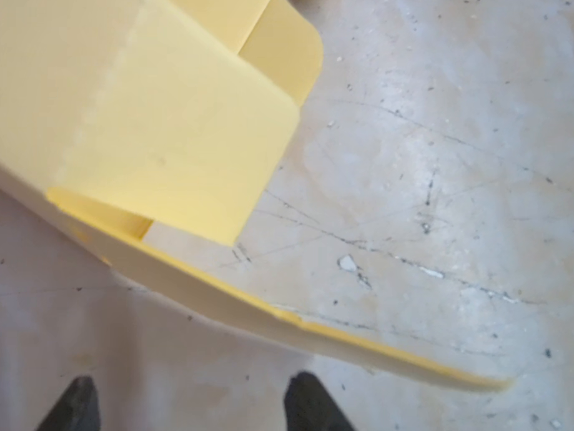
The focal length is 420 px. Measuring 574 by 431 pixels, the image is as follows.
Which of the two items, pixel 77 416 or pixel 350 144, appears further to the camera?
pixel 350 144

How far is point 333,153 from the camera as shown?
0.19 m

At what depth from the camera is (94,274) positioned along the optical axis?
0.545ft

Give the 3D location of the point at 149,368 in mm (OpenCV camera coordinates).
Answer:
(-55, 55, 166)

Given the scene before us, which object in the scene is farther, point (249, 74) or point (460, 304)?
point (460, 304)

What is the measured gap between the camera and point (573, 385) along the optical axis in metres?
0.19

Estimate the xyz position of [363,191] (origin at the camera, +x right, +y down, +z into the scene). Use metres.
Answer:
(0.030, -0.011, 0.190)

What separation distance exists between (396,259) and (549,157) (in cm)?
7.9

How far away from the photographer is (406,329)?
186 mm

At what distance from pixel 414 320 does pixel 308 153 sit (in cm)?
7.4

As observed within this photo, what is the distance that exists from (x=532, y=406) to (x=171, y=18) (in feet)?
0.61

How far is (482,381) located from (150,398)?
0.12 metres

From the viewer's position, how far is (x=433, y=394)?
184 mm

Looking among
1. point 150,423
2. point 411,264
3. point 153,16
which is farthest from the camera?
point 411,264

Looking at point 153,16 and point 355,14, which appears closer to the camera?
point 153,16

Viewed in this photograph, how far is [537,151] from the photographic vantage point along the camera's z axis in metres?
0.20

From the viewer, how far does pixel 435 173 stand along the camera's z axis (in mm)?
197

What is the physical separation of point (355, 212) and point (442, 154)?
46 mm

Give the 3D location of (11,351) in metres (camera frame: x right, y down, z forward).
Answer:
(-0.110, 0.051, 0.157)

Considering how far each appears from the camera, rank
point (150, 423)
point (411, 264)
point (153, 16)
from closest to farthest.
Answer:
point (153, 16), point (150, 423), point (411, 264)

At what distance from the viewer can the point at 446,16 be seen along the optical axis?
0.21 metres

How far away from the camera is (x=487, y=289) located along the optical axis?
193 mm

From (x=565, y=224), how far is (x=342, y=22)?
0.12 meters
